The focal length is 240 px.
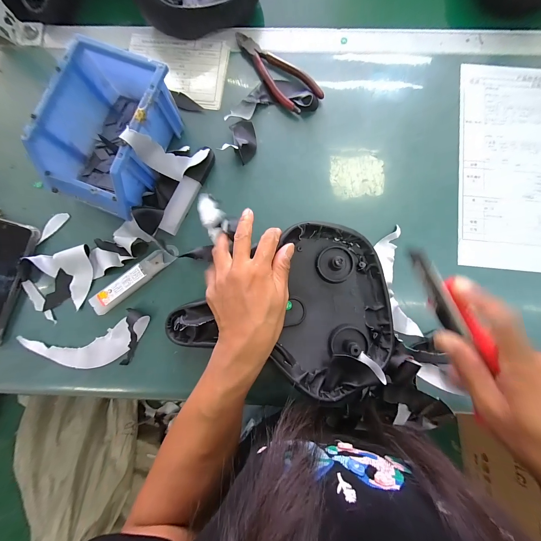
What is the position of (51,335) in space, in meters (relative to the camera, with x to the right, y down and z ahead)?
(-0.290, 0.086, 0.316)

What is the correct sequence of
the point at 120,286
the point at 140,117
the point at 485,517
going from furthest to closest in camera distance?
the point at 120,286 > the point at 140,117 > the point at 485,517

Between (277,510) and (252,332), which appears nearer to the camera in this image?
(277,510)

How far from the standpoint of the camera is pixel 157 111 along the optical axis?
294 mm

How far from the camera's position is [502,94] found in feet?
1.120

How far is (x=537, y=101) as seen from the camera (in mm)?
342

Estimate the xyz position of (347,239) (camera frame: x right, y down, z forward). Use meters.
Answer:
(0.085, -0.035, 0.265)

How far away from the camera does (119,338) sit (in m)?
0.311

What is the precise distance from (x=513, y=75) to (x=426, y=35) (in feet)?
0.453

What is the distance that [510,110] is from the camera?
0.341 metres

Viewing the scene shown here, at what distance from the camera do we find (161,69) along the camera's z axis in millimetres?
272

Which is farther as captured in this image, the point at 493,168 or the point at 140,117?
the point at 493,168

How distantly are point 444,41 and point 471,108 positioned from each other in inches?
4.52

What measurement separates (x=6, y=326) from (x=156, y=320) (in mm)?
199

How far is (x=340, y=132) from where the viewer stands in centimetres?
34.1

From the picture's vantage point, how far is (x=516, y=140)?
0.337 metres

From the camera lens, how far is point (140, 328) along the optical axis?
1.029 ft

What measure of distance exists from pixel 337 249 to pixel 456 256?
181 mm

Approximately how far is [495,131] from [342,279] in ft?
1.061

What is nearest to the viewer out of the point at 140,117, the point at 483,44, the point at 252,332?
the point at 252,332

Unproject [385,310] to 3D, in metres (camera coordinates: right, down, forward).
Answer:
(0.129, 0.045, 0.268)

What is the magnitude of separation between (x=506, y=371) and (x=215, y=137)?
396 mm

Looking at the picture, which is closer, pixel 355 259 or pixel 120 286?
pixel 355 259
